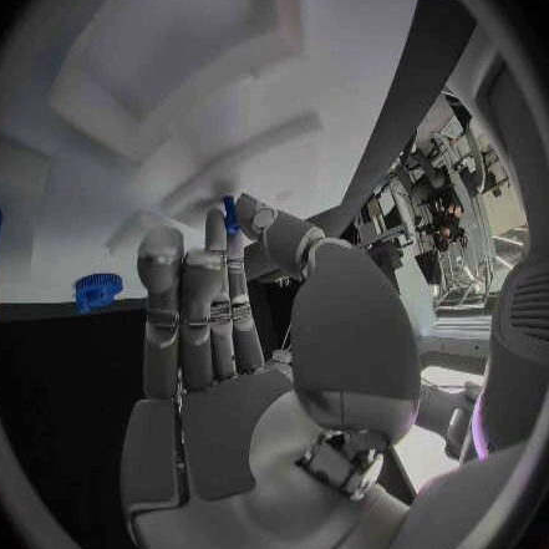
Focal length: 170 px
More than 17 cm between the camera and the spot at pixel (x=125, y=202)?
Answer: No.
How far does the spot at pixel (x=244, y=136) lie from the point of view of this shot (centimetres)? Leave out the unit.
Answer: 7.9
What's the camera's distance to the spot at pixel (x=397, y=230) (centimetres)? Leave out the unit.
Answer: 112.0
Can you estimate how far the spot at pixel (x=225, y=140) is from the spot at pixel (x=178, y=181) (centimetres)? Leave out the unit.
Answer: 3.7
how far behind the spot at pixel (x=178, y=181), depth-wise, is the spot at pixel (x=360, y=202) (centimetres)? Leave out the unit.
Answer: 18.5
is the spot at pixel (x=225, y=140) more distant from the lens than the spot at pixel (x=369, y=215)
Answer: No.
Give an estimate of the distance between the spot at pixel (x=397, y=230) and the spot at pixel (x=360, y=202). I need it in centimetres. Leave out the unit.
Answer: 119.8
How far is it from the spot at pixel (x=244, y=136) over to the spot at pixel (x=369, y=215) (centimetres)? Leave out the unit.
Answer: 139.7
